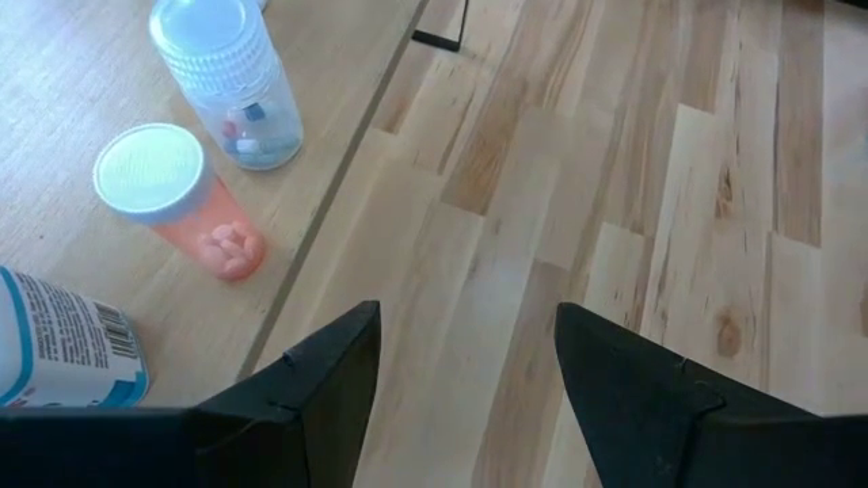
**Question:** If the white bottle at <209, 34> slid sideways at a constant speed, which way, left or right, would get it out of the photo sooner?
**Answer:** left

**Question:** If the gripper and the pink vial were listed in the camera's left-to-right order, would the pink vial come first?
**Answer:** yes

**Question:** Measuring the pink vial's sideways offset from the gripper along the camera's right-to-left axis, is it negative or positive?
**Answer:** positive

